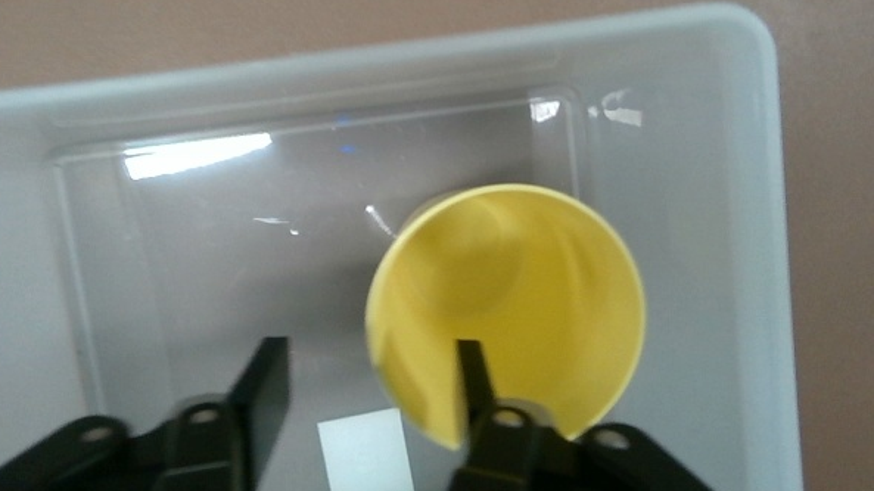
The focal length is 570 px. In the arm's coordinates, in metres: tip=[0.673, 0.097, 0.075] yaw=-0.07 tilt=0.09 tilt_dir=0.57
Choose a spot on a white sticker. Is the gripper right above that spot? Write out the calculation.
White sticker: pixel (367, 463)
Spot straight below the gripper: (370, 316)
Error right in the picture ≈ -0.003 m
Error up in the picture ≈ -0.064 m
Picture right, in the arm's axes = (cos(yaw), sin(yaw)) = (cos(-0.07), sin(-0.07)) = (0.998, -0.070)
Picture up, in the arm's axes = (-sin(yaw), cos(yaw)) = (0.070, 0.998)
Move = error right × picture right + error up × picture up = -0.003 × (0.998, -0.070) + (-0.064) × (0.070, 0.998) = (-0.007, -0.064) m
New position = tip + move = (0.673, 0.097) + (-0.007, -0.064) = (0.666, 0.033) m
Length of the move = √((-0.007)² + (-0.064)²) = 0.064 m
Lined up (within 0.02 m)? 0.064 ≥ 0.02, so no
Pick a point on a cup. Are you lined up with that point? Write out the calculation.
Cup: pixel (521, 301)
Spot straight below the gripper: (370, 316)
Error right in the picture ≈ 0.058 m
Error up in the picture ≈ 0.010 m
Picture right, in the arm's axes = (cos(yaw), sin(yaw)) = (cos(-0.07), sin(-0.07)) = (0.998, -0.070)
Picture up, in the arm's axes = (-sin(yaw), cos(yaw)) = (0.070, 0.998)
Move = error right × picture right + error up × picture up = 0.058 × (0.998, -0.070) + 0.010 × (0.070, 0.998) = (0.059, 0.006) m
New position = tip + move = (0.673, 0.097) + (0.059, 0.006) = (0.732, 0.103) m
Length of the move = √(0.059² + 0.006²) = 0.059 m
Lined up (within 0.02 m)? 0.059 ≥ 0.02, so no
